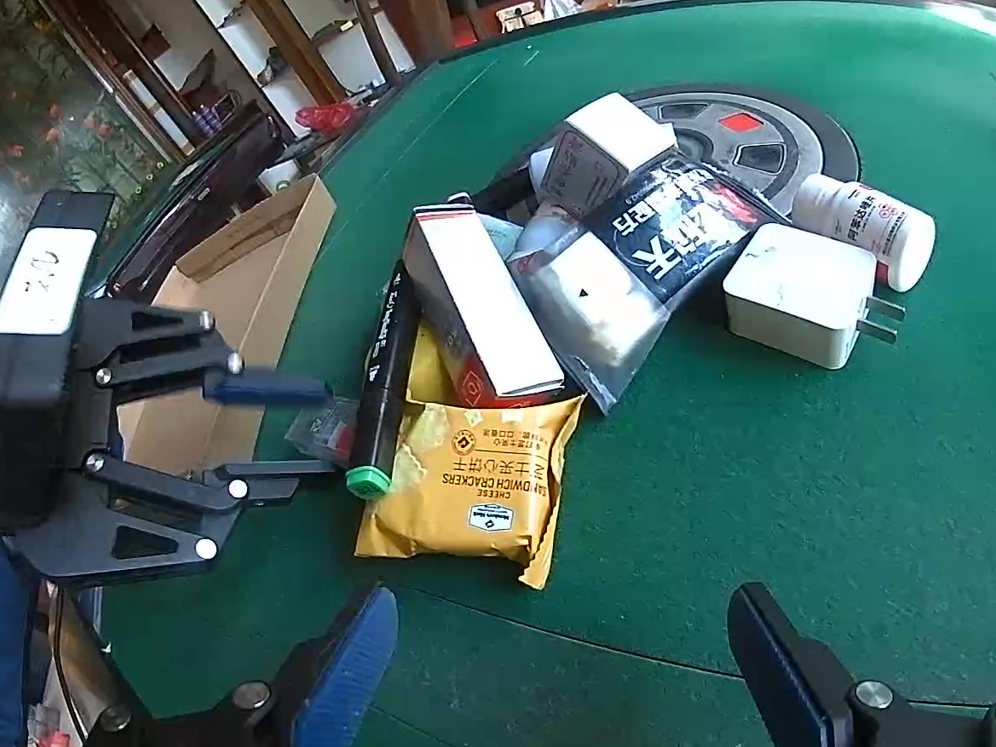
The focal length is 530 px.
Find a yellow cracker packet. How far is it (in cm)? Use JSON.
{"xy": [474, 474], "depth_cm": 16.9}
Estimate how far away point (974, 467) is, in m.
0.13
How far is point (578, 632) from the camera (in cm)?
15.7
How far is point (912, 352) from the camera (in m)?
0.16
